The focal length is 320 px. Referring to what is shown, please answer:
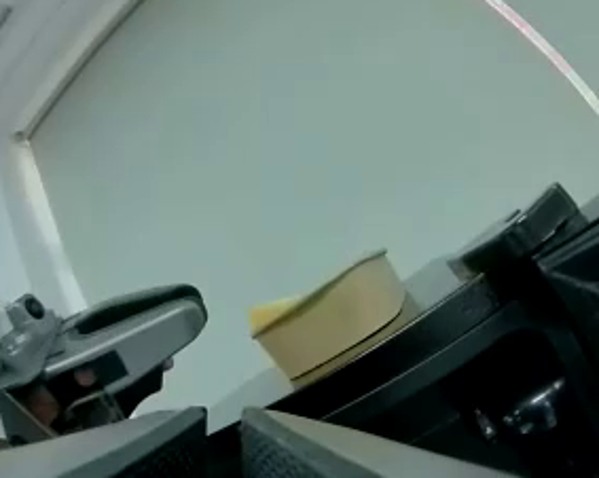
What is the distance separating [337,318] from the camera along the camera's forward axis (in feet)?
0.673

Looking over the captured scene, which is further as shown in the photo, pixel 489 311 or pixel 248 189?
pixel 248 189

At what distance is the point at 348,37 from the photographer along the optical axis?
0.908 m

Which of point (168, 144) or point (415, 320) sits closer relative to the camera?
point (415, 320)

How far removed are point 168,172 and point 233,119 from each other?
11.02 inches

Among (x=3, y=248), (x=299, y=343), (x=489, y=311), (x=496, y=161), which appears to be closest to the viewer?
(x=489, y=311)

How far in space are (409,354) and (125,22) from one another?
1593mm

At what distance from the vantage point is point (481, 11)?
829mm

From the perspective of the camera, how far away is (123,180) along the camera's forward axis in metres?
1.037

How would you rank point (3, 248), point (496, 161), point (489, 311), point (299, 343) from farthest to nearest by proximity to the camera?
point (3, 248), point (496, 161), point (299, 343), point (489, 311)

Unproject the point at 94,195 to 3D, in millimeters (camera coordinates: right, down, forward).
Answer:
(-780, -179, 1065)

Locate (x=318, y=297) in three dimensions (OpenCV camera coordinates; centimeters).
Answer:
(1.3, 3.8, 20.8)

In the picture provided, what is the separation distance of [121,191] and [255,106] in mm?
563

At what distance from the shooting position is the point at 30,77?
1072 mm

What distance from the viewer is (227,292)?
919 millimetres

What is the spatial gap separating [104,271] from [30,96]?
984mm

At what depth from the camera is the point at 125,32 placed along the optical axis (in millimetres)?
1108

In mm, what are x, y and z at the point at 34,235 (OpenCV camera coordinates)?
(-1028, -25, 990)

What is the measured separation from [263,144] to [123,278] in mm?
663

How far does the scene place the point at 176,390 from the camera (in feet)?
3.039

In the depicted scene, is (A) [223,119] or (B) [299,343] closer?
(B) [299,343]

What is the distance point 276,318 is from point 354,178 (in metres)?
0.710

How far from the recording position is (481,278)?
15.7cm
